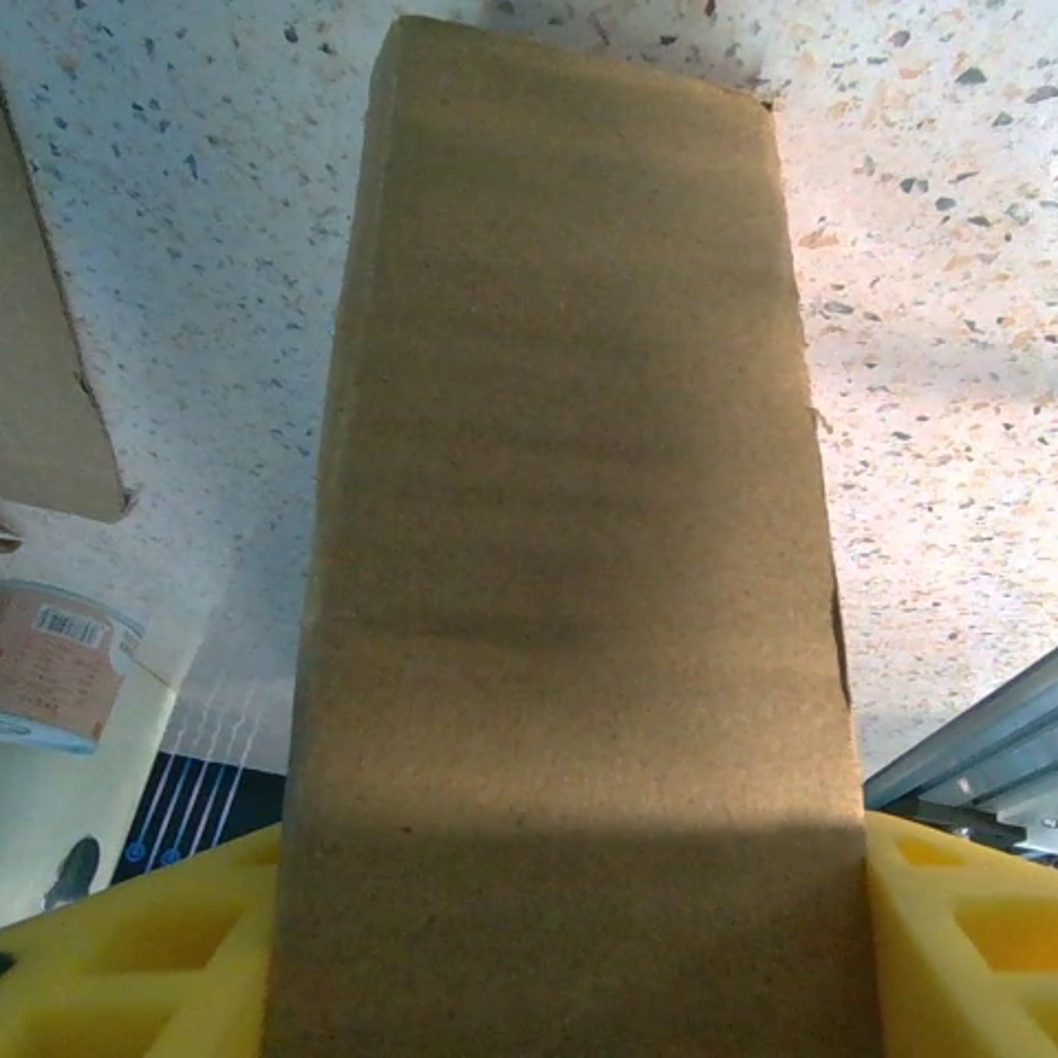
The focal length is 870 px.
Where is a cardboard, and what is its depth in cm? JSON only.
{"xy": [574, 825], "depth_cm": 6.9}
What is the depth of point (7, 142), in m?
0.153
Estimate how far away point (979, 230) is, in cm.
13.4
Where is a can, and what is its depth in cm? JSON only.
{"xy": [40, 662], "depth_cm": 38.9}
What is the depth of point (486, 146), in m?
0.092
